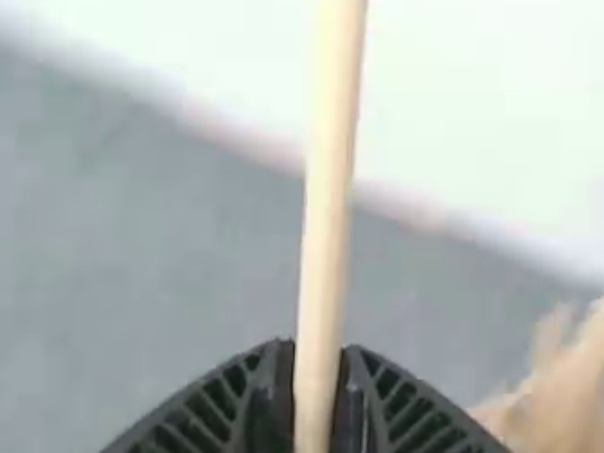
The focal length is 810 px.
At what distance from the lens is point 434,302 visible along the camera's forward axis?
45.7 cm

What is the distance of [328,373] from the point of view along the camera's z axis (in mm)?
122

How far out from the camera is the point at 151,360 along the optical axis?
42.2cm

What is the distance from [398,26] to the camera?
1.466 feet

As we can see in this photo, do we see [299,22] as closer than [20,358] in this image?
No

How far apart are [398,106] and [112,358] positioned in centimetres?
21.5

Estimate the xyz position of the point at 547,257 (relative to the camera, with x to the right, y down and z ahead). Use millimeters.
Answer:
(150, 19, 487)

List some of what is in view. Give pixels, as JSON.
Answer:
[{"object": "chopstick", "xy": [333, 99]}]

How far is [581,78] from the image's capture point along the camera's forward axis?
41.9 centimetres

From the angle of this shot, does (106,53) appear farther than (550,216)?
Yes

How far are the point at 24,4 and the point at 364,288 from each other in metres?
0.307

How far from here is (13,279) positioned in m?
0.449

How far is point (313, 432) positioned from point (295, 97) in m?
0.401

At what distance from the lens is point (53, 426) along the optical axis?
39.5 centimetres

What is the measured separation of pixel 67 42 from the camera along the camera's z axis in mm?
569

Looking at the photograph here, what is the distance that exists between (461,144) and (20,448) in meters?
0.285

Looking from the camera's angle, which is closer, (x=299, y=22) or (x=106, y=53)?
(x=299, y=22)

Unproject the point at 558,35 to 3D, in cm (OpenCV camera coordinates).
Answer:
(13.3, -10.0, 40.9)
